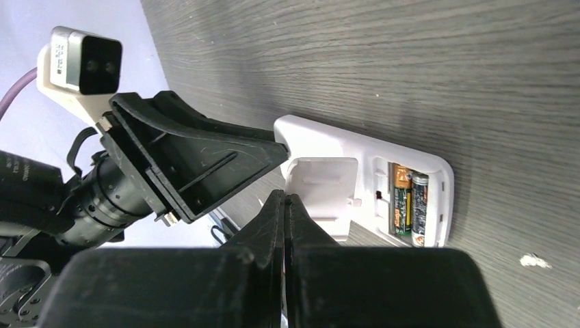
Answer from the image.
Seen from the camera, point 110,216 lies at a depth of 230 mm.
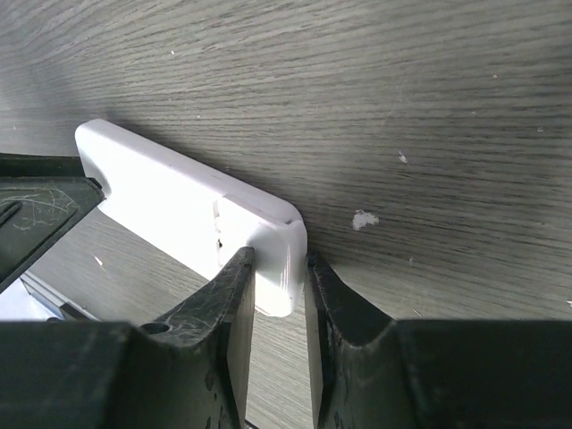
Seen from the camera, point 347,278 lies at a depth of 147 mm.
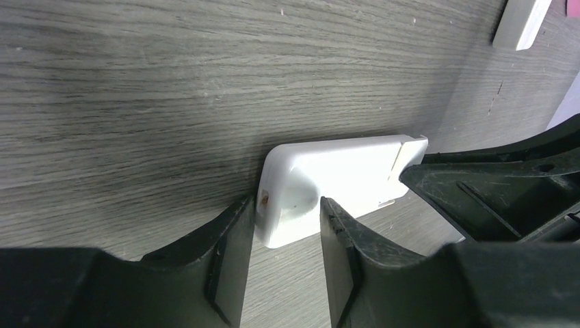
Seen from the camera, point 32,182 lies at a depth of 90 mm.
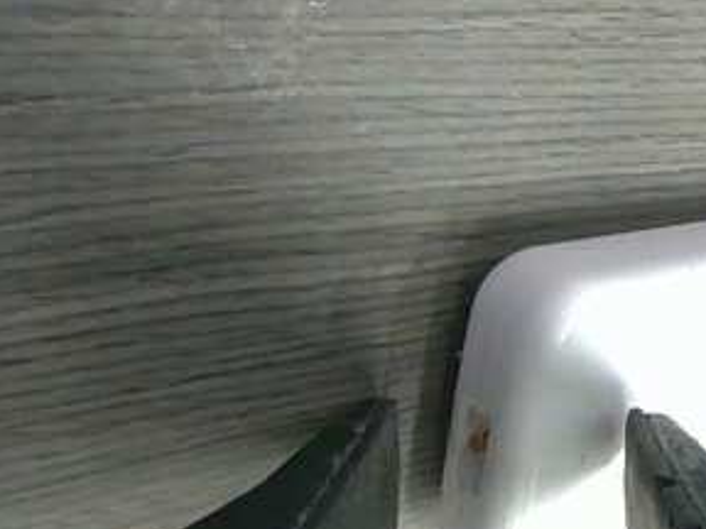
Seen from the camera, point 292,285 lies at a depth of 135 mm.
